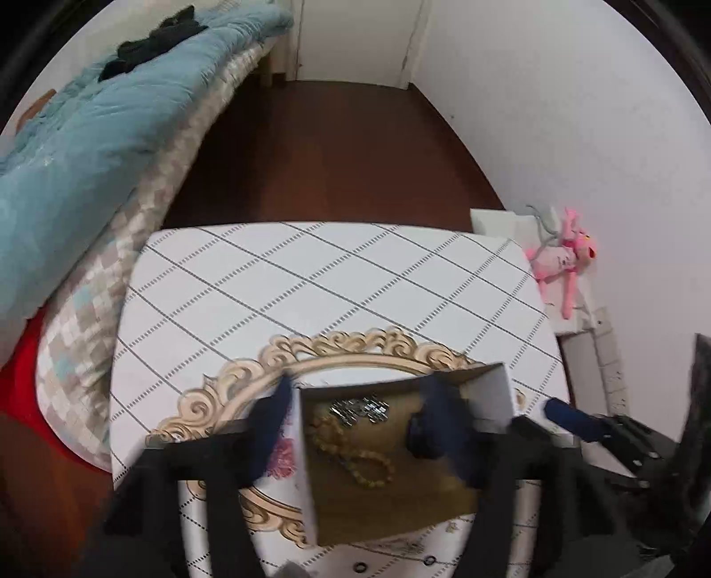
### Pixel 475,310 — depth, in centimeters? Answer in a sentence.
In this image, the depth of pixel 475,310 is roughly 31 centimeters.

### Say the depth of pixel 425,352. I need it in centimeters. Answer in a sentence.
The distance from the camera to pixel 425,352 is 27 centimeters.

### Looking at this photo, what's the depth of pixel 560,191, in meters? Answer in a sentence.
The z-distance from the camera to pixel 560,191 is 0.67 meters.

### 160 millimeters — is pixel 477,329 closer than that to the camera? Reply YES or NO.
NO

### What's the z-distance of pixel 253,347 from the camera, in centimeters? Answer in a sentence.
Pixel 253,347 is at a depth of 25 centimeters.

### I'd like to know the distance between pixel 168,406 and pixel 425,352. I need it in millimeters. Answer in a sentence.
The distance separating pixel 168,406 and pixel 425,352 is roughly 268 millimeters.

